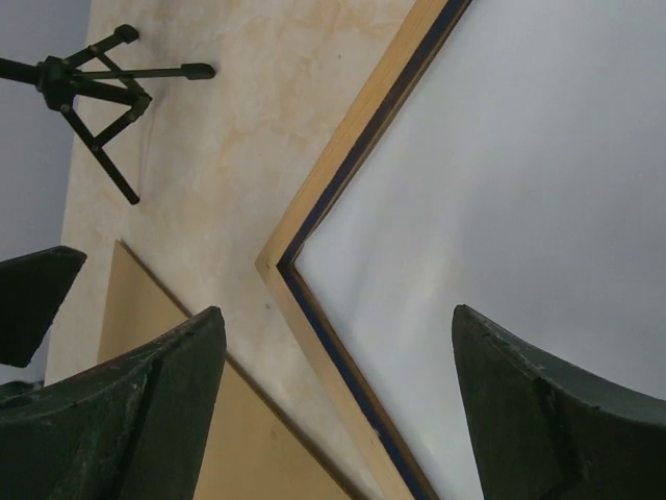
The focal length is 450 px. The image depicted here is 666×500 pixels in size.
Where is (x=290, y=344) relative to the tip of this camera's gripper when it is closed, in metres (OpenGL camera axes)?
(-0.028, -0.036, -0.128)

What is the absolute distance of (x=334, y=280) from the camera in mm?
249

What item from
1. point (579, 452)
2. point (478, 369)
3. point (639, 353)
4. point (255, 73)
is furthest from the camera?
point (255, 73)

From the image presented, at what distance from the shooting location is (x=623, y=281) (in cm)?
14.9

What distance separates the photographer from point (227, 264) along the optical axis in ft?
1.08

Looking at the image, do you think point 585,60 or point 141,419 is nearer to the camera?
point 141,419

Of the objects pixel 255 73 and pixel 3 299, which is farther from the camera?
pixel 255 73

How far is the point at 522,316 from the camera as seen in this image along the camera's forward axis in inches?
6.85

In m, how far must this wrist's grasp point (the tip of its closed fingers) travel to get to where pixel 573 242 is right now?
0.09

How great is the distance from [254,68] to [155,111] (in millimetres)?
156

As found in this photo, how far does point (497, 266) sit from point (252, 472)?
218mm

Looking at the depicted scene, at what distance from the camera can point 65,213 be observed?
664 millimetres

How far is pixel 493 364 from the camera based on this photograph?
0.11 metres

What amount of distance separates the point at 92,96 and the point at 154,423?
0.37 metres

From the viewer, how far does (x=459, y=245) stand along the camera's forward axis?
19.5 centimetres

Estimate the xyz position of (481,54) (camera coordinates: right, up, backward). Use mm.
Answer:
(63, 83, -188)

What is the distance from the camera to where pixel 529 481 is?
86mm

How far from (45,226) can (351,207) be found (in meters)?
0.59

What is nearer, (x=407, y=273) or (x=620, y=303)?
(x=620, y=303)

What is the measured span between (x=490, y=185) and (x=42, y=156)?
0.64m

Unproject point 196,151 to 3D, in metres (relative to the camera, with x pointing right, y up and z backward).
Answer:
(-0.109, 0.078, -0.363)

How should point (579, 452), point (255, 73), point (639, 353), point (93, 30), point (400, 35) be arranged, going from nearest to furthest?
1. point (579, 452)
2. point (639, 353)
3. point (400, 35)
4. point (255, 73)
5. point (93, 30)

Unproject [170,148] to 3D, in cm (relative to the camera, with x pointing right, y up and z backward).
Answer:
(-14.0, 8.8, -39.5)

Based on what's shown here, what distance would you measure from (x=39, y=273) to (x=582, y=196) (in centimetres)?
24.2

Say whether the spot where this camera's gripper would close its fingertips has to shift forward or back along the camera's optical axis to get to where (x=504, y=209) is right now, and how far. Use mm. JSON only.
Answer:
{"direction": "forward", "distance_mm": 31}

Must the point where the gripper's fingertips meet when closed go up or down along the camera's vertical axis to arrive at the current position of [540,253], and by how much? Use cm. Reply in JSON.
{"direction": "up", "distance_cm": 2.0}

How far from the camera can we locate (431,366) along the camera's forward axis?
0.670ft
